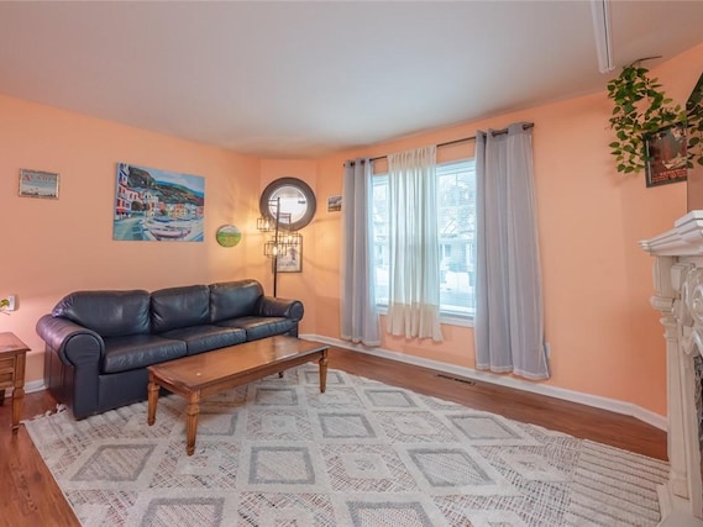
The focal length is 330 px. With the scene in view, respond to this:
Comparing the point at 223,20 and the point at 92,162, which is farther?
the point at 92,162

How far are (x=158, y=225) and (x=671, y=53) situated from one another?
15.1 ft

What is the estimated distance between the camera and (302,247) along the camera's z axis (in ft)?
15.2

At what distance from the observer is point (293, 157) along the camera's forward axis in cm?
447

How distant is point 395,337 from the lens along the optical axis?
3762 millimetres

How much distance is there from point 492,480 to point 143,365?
253 cm

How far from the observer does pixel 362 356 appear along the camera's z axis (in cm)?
384

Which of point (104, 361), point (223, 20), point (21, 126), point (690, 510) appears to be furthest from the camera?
point (21, 126)

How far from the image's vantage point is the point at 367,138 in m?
3.69

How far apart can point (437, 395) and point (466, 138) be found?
244 centimetres

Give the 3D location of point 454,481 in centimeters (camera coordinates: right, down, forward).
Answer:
(54, 113, 166)

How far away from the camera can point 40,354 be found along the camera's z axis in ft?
9.73

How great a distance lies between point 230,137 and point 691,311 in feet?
13.2

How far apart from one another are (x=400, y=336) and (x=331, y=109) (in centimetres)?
248

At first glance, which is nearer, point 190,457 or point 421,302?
point 190,457

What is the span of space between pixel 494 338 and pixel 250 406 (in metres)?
2.15

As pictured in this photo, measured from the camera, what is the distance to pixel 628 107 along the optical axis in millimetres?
2171

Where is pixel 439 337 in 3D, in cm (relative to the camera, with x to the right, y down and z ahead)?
(92, 77, 335)

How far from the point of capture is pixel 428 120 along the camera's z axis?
3156 mm

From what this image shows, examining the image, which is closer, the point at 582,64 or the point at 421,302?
the point at 582,64

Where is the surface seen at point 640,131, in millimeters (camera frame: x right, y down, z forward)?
(2028, -924, 2184)

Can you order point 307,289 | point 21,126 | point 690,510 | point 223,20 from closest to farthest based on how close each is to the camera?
point 690,510 < point 223,20 < point 21,126 < point 307,289

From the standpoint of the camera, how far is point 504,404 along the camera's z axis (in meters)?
2.54
